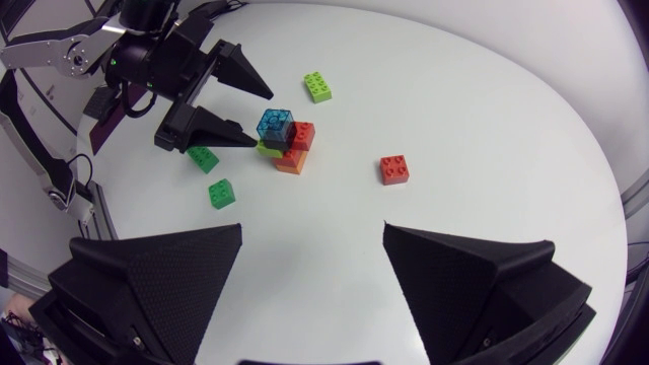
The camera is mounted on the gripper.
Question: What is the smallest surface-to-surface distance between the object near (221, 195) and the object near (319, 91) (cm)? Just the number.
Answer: 19.2

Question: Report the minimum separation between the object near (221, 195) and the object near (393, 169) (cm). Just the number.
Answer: 19.9

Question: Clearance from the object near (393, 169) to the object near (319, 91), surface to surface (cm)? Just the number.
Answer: 15.4

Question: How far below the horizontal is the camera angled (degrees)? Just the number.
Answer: 62

